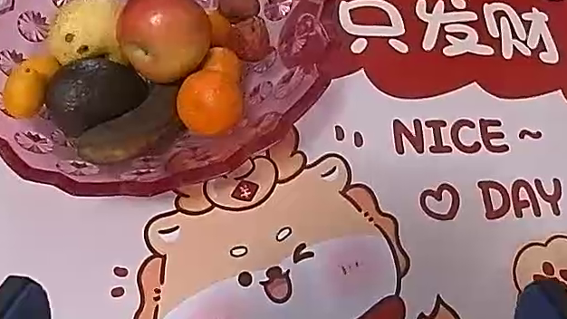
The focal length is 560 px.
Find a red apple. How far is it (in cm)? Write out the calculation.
Pixel: (166, 32)
Endpoints: (127, 1), (199, 66)
Apparent span = sqrt((199 - 127)^2 + (66 - 1)^2) = 97 px
Real span ≈ 6.7 cm
Distance from the camera = focal length * real span / apparent span = 560 * 6.7 / 97 = 38.7 cm
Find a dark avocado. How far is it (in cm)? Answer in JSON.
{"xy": [90, 93], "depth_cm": 36.5}
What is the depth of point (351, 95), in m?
0.438
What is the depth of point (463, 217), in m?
0.374
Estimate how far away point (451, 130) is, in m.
0.420
